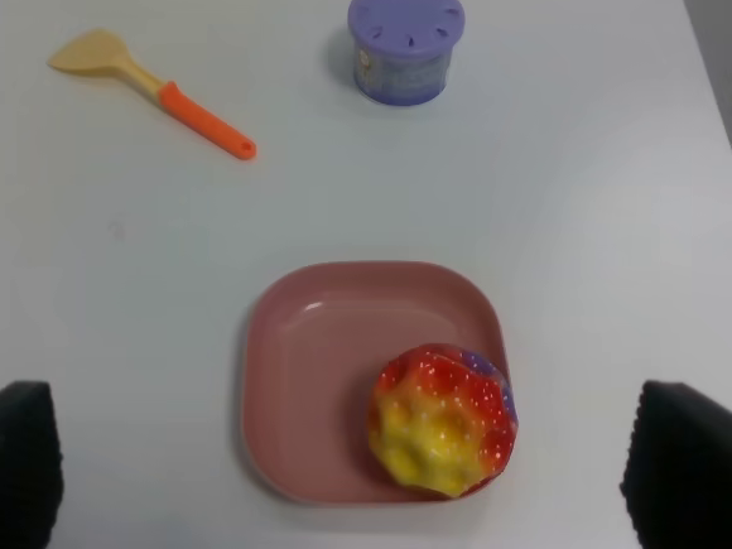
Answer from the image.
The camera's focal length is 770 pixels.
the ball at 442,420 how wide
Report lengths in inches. Approximately 2.5 inches
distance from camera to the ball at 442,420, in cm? Approximately 32.2 centimetres
